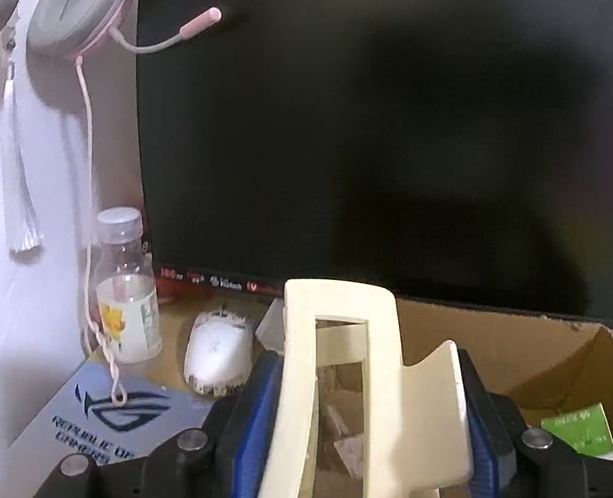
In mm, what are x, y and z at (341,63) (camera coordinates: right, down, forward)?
(18, -112, 230)

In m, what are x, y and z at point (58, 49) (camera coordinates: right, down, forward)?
(-0.193, -0.149, 0.243)

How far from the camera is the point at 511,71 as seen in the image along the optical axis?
0.209m

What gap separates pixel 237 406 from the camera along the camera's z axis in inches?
3.60

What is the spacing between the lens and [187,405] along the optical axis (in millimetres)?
321

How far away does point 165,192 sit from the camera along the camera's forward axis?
0.297 metres

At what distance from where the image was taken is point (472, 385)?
9.3 cm

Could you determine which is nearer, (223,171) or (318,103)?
(318,103)

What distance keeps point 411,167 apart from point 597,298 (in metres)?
0.192

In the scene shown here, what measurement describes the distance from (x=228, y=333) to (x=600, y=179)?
0.327 meters

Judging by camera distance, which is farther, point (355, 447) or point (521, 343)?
point (521, 343)

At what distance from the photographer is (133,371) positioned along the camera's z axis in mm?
342

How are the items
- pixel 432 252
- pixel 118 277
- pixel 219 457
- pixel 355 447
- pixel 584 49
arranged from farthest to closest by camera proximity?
1. pixel 118 277
2. pixel 432 252
3. pixel 355 447
4. pixel 584 49
5. pixel 219 457

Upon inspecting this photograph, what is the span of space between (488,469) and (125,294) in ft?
1.034

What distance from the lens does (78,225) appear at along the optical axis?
38.2 cm

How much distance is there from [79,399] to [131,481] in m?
0.302

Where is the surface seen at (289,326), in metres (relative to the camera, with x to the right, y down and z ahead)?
(-0.005, 0.023, 0.120)

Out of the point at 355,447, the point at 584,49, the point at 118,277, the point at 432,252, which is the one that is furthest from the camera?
the point at 118,277

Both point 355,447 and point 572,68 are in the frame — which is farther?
point 355,447

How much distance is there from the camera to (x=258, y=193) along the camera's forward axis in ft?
0.929

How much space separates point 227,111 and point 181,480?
9.25 inches

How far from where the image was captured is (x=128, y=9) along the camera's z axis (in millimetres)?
257

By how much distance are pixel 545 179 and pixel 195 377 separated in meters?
0.315
